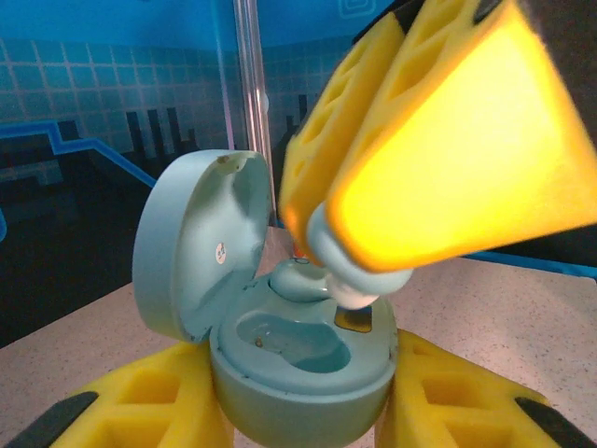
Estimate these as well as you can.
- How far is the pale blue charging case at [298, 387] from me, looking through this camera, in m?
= 0.058
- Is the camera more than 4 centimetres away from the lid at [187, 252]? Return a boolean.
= true
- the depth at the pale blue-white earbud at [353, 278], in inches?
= 2.3
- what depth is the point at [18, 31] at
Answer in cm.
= 48.2
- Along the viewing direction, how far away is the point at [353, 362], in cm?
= 6.4
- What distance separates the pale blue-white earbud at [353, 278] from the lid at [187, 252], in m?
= 0.038
